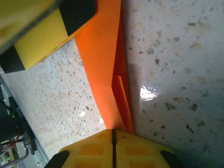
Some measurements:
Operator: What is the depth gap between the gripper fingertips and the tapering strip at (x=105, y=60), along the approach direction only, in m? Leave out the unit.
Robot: 0.011
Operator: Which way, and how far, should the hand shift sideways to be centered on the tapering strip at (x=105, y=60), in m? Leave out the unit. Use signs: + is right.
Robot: -0.006
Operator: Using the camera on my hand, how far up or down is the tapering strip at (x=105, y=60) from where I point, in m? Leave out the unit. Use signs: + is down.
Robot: -0.050
